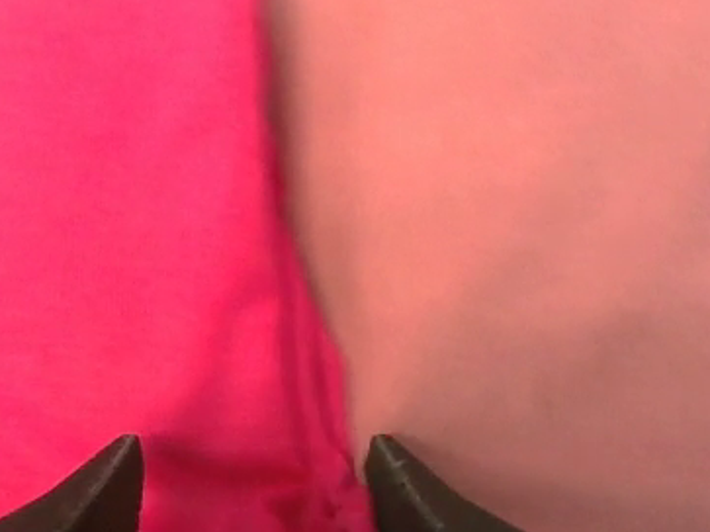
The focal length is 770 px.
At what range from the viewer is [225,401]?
0.443ft

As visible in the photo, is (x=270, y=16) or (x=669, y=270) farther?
(x=270, y=16)

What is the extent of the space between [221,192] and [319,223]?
2.7 centimetres

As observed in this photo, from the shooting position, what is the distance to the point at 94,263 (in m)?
0.145

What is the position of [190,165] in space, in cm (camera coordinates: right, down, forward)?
(-3.2, -1.9, 14.8)

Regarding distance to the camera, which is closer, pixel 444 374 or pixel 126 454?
pixel 126 454

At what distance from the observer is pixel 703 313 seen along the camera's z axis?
14.7cm

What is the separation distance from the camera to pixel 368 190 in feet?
0.539

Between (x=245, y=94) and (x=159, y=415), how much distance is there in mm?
63

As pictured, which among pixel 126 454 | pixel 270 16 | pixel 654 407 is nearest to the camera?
pixel 126 454

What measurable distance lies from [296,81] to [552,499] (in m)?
0.101

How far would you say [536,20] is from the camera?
16.3cm

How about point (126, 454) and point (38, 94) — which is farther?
point (38, 94)

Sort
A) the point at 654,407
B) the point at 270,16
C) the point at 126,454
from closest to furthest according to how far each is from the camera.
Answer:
the point at 126,454
the point at 654,407
the point at 270,16

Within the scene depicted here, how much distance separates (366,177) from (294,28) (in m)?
0.038

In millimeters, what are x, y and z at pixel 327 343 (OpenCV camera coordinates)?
(-6, 16, 154)

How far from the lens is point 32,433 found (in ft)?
0.451

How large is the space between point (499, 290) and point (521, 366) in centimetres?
1.5

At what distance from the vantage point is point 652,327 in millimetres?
148

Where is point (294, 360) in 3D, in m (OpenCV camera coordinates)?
(-0.011, 0.018, 0.142)

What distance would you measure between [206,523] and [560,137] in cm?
10.0

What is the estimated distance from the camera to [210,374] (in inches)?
5.35

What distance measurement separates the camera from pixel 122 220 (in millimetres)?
146
